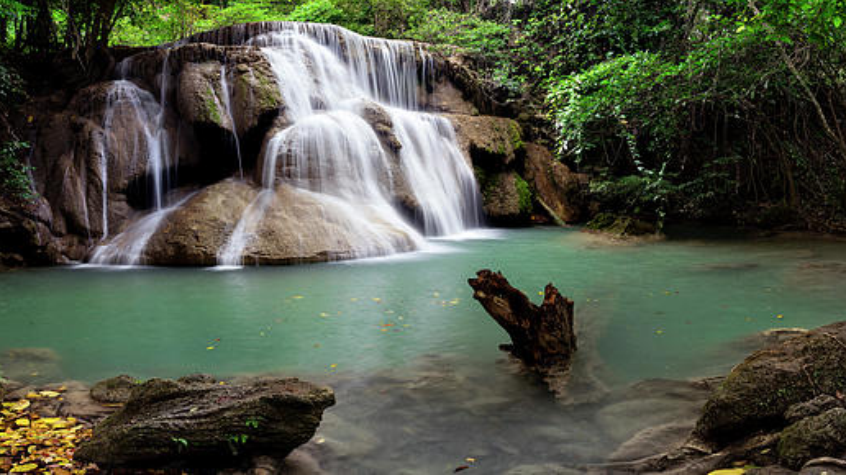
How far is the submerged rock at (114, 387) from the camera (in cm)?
505.9
